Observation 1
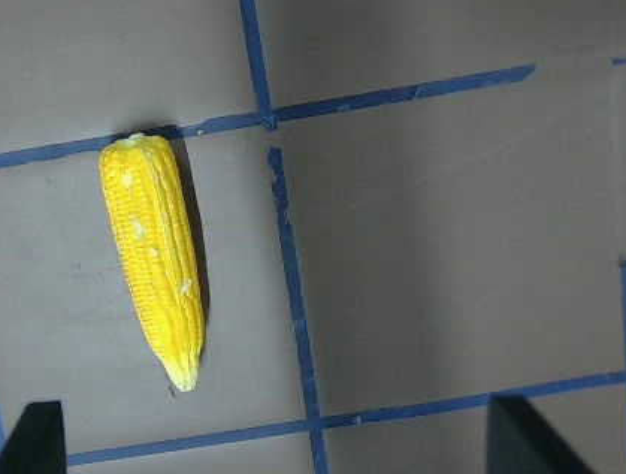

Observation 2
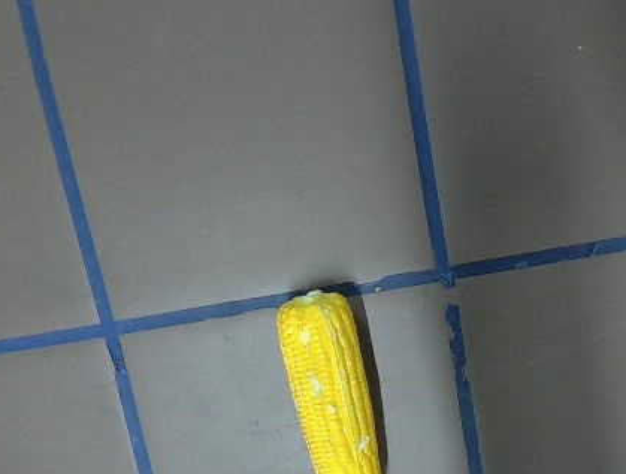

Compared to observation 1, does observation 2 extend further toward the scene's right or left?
left
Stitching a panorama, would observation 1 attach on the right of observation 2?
yes
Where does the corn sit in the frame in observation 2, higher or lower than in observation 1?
lower
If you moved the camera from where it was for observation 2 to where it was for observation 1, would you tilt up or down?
down
